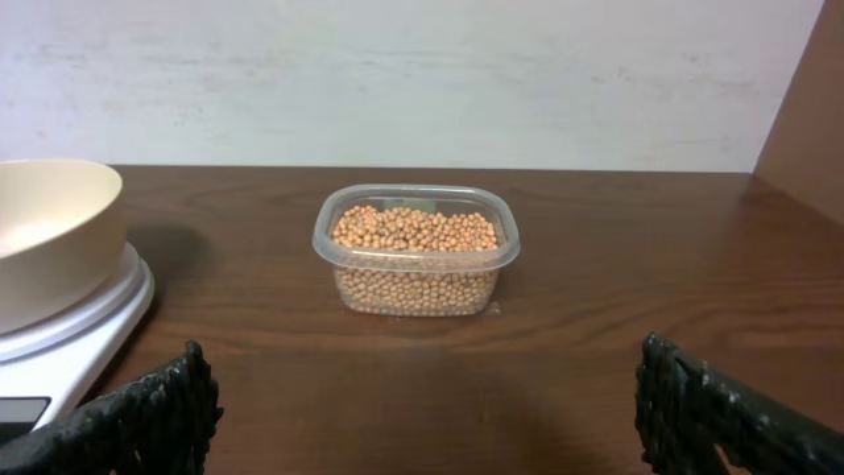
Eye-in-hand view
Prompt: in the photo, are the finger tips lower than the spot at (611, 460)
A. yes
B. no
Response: B

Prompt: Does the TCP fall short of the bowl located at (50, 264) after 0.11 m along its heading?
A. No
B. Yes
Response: B

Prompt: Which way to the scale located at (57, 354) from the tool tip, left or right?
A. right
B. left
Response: B

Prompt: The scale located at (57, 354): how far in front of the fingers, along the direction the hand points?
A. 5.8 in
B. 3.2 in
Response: A

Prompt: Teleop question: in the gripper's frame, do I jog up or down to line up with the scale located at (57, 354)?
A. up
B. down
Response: B

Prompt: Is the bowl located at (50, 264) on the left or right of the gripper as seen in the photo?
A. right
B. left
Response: B

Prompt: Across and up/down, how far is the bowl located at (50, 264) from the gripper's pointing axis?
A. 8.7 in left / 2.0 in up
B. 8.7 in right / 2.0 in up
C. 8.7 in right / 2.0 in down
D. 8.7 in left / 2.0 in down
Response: D

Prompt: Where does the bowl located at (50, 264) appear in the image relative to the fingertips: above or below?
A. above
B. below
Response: A

